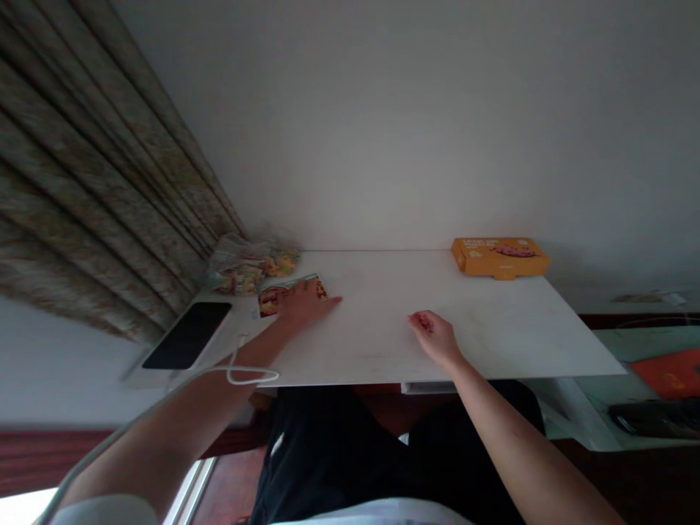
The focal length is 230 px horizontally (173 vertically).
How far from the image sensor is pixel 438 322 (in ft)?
1.352

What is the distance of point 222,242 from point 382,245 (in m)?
0.455

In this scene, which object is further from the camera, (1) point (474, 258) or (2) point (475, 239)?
(2) point (475, 239)

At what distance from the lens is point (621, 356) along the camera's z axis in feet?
1.924

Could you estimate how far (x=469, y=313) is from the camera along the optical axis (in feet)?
1.614

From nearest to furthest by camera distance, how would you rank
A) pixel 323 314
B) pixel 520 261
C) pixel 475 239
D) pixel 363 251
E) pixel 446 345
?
pixel 446 345
pixel 323 314
pixel 520 261
pixel 475 239
pixel 363 251

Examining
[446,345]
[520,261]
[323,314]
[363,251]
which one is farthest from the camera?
[363,251]

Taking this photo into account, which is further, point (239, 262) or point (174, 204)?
point (239, 262)

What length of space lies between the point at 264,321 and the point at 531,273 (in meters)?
0.689

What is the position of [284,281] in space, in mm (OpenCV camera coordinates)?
(-165, 66, 631)

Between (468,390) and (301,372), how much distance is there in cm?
27.1

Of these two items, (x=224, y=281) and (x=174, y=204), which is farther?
(x=224, y=281)

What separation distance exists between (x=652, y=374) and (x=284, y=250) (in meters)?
1.129

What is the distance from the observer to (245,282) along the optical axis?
591 millimetres

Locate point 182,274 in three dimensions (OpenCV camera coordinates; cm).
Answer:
(-36.9, 3.6, 57.5)

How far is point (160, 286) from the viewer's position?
491 mm

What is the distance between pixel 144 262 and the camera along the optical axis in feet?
1.447

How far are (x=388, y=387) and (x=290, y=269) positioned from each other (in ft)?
2.716

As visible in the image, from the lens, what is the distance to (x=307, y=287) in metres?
0.547

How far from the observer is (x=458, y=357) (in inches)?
14.28

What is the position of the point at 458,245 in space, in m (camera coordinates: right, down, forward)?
(0.319, -0.068, 0.626)

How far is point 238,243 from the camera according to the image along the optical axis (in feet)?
1.908

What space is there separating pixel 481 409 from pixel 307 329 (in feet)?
1.084
